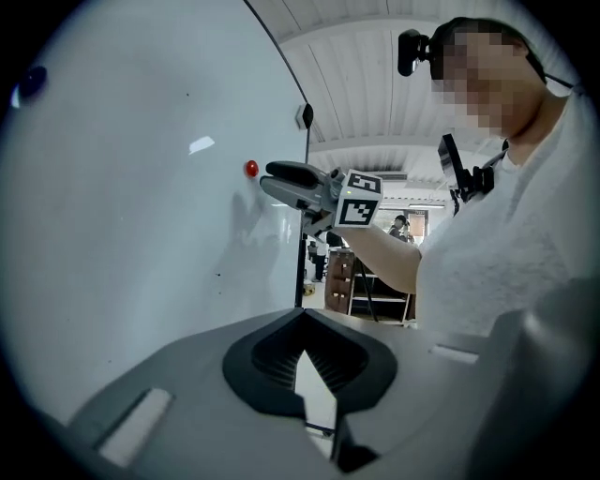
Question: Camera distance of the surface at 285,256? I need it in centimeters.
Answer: 39 centimeters.

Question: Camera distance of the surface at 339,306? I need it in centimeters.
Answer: 160 centimeters.

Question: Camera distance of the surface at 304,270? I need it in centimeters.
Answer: 49 centimeters.

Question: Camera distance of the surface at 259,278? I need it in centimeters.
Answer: 29 centimeters.

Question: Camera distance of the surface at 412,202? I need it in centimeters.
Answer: 368 centimeters.

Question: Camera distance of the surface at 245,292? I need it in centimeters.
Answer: 25 centimeters.

